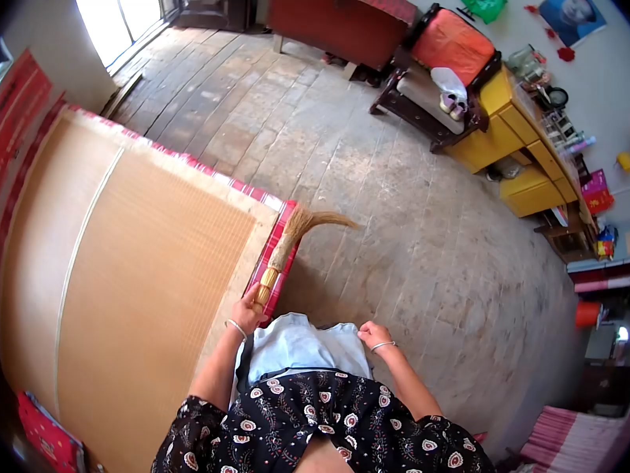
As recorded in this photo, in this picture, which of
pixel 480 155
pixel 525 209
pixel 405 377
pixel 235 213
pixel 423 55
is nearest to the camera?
pixel 405 377

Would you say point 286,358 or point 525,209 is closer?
point 286,358

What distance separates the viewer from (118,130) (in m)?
0.727

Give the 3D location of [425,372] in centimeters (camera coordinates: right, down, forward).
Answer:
(77.4, 96.2, 139.0)

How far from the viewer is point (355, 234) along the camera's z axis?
1.439m

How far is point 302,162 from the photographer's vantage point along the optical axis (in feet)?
4.671

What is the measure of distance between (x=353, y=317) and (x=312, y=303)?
261mm

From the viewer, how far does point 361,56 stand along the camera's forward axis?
1.463m

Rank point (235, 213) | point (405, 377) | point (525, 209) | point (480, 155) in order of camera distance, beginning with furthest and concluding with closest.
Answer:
point (525, 209) > point (480, 155) > point (235, 213) > point (405, 377)

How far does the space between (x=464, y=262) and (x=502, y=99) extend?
4.054 ft

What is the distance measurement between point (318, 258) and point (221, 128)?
100.4 cm

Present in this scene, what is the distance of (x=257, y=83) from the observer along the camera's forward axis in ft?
4.729

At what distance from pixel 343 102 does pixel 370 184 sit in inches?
25.75

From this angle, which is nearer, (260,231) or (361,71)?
(260,231)

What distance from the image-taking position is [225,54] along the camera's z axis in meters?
1.422

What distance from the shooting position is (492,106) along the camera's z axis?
1.136 m

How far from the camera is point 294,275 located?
1301 mm

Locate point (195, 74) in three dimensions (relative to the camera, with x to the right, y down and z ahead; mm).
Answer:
(-886, -1190, 1344)

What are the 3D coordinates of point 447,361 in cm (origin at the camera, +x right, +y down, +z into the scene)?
(96.5, 92.2, 141.9)

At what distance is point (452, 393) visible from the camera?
1363 mm

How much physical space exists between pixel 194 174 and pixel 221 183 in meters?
0.117

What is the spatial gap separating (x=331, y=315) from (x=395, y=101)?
1424 millimetres
